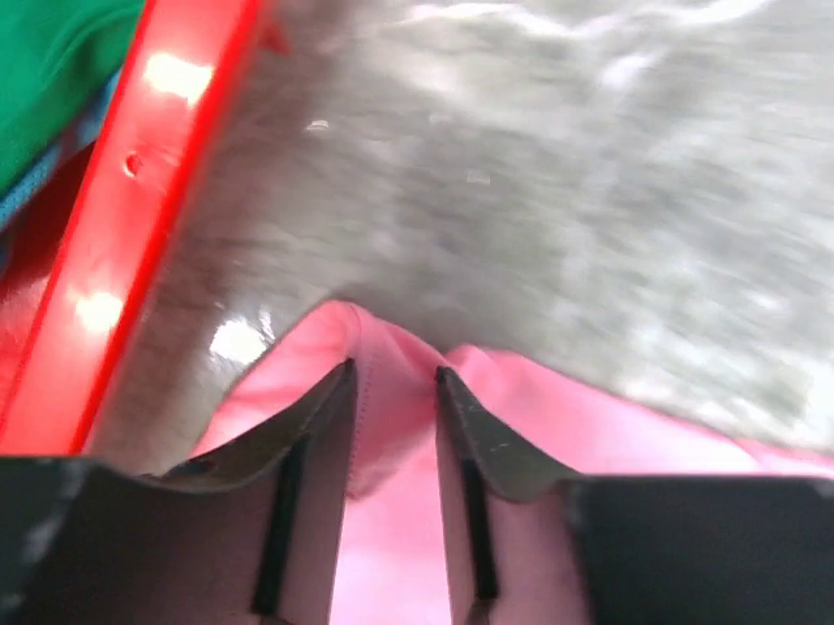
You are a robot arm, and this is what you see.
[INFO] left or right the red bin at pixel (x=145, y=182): Left
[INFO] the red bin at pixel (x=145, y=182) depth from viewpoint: 7.7 cm
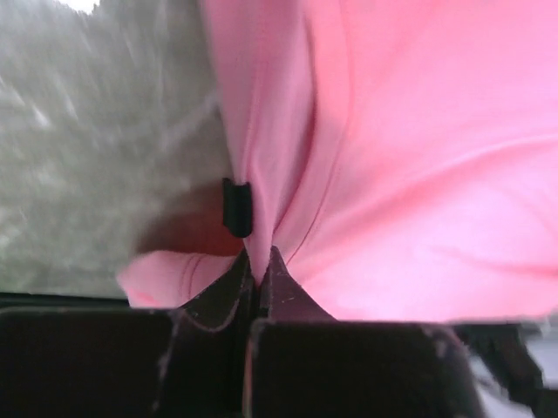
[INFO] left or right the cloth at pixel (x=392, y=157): Right
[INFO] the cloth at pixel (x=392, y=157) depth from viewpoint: 19.2 cm
